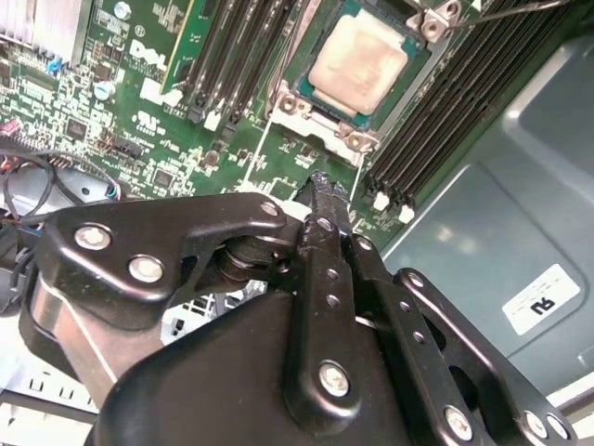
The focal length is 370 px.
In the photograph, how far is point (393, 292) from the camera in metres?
0.099

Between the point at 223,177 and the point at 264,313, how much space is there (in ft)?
0.585

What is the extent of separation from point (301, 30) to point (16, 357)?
25.6 centimetres

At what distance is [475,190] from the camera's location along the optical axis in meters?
0.214

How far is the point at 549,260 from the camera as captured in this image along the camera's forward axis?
15.5 cm

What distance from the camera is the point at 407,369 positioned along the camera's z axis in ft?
0.244

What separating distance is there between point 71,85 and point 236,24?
0.103 metres

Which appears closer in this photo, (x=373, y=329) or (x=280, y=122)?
(x=373, y=329)

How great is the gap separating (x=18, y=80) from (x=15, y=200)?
0.291 ft

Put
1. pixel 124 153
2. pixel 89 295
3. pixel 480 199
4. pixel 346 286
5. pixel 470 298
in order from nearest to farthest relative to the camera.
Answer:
pixel 89 295, pixel 346 286, pixel 470 298, pixel 480 199, pixel 124 153

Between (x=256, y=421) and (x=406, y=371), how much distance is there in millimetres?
34

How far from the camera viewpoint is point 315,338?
69 mm

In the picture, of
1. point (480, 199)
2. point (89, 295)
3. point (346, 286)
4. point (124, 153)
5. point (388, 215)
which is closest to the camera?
point (89, 295)

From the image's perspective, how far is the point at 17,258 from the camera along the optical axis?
0.655ft

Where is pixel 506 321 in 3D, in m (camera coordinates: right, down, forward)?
(0.093, 0.045, 0.162)

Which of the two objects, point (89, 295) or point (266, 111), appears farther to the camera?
point (266, 111)

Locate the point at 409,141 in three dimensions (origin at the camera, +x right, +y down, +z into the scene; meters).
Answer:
(0.071, -0.049, 0.226)

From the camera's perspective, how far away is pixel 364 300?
102 millimetres

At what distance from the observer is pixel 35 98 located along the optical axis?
0.705ft

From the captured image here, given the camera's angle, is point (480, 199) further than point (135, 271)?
Yes

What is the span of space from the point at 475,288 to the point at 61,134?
0.840 feet

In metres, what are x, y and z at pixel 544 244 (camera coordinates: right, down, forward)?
(0.109, 0.010, 0.160)

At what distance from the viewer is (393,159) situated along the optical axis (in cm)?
23.4
